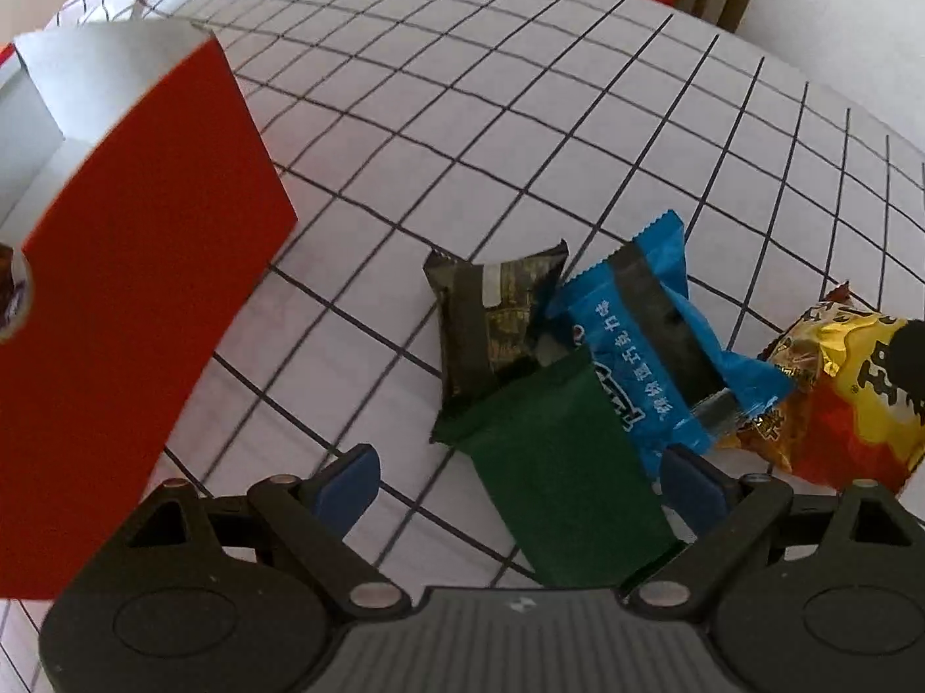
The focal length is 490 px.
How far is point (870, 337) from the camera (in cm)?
13.2
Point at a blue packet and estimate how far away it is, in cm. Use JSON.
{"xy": [666, 373], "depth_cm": 15.5}
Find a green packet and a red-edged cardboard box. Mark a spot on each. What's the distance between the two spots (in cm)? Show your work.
Green packet: pixel (549, 447), depth ~ 14.5 cm
Red-edged cardboard box: pixel (148, 210), depth ~ 12.2 cm
Gap in the image plane ~ 14.9 cm
Depth gap = 14.5 - 12.2 = 2.3 cm
Straight-line distance = sqrt(gap in the image plane**2 + depth gap**2) = sqrt(14.9**2 + 2.3**2) = 15.1 cm
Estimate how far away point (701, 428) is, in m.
0.155
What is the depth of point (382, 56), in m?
0.265
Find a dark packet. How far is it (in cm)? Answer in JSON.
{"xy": [491, 308], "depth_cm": 16.4}
